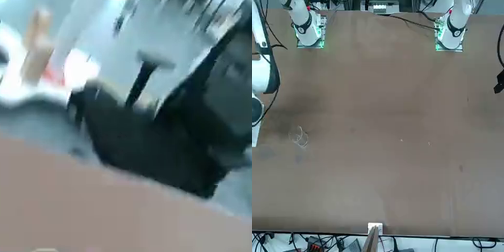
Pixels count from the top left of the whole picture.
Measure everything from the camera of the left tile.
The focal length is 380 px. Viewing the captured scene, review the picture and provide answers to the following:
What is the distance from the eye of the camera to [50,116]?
2146mm

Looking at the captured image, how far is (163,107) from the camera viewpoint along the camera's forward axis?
179.4 cm

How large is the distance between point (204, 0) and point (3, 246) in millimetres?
6621

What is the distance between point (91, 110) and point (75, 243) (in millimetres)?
1043

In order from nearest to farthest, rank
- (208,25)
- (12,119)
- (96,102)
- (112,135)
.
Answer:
(112,135) < (96,102) < (12,119) < (208,25)

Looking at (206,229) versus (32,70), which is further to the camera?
(32,70)

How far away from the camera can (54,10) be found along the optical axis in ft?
11.479

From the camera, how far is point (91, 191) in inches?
25.43

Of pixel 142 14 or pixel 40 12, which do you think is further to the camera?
pixel 142 14

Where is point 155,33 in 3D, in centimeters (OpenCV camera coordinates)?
(33.5, -111.0, 473.2)

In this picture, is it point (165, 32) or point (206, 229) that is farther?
point (165, 32)

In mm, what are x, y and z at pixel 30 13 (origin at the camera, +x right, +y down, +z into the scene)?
(-815, -956, 3183)

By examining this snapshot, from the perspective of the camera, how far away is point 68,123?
2.193 meters

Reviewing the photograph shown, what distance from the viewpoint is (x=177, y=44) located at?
490.4 cm

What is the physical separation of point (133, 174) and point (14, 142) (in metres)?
0.730

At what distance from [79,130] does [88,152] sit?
0.186 meters

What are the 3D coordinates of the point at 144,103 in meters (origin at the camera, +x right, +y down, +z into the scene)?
(0.137, -0.174, 3.033)

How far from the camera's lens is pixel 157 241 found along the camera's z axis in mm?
640

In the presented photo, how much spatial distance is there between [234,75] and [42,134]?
0.988m

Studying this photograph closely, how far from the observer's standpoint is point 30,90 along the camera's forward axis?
6.619 ft

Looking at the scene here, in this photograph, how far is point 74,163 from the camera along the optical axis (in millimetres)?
681

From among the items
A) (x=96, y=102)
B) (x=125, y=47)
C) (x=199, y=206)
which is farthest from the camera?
(x=125, y=47)

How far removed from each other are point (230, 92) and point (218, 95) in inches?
1.95
